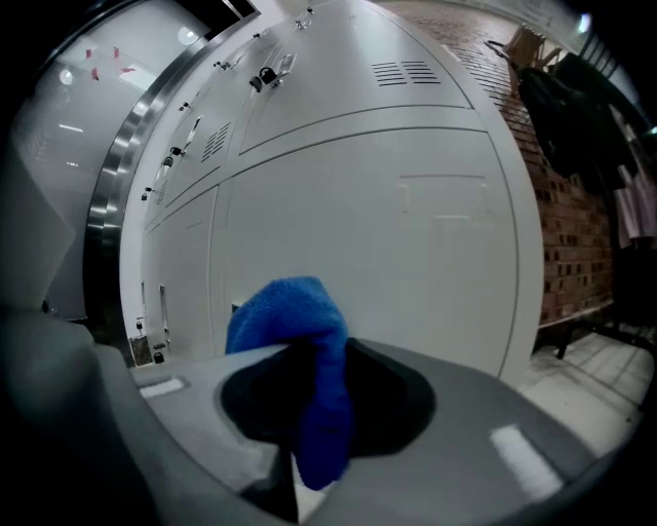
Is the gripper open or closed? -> It is closed on something it is holding.
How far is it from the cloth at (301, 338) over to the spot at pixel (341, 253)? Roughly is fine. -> I get 6cm.
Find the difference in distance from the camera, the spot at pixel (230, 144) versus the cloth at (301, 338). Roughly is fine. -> Approximately 8cm.
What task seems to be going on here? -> The gripper seems to be using a cloth to wipe the locker doors.
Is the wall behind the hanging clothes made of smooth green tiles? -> No, it's reddish-brown brick.
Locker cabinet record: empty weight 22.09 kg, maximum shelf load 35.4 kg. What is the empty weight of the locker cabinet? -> 22.09 kg
